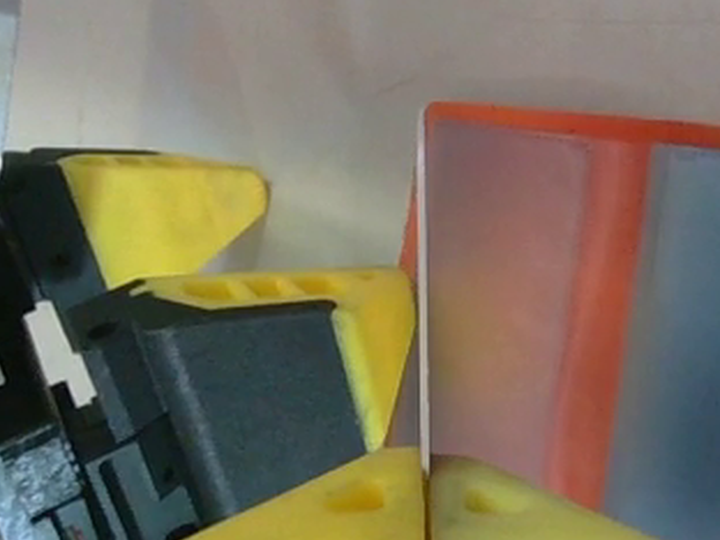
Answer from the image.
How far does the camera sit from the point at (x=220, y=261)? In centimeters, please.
32.2 centimeters
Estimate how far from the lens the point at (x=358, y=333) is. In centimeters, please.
19.2 centimeters
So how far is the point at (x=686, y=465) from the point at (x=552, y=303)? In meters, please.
0.043 meters
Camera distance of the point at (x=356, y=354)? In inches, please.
7.6 inches
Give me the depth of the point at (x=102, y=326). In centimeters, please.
17.7 centimeters
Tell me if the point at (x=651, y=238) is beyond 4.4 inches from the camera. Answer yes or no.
Yes
